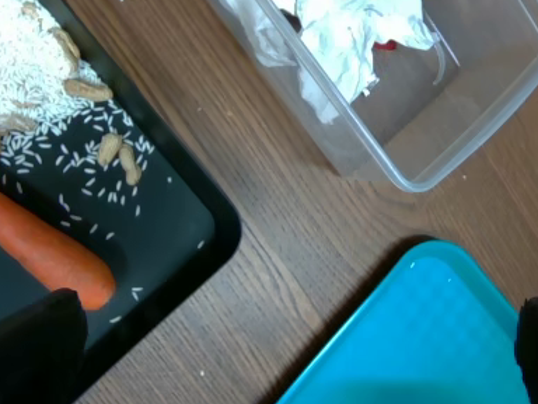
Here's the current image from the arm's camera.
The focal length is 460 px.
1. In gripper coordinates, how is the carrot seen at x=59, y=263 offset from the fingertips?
left by 142 mm, down by 101 mm, forward by 138 mm
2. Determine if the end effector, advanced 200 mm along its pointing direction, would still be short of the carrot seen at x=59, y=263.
no
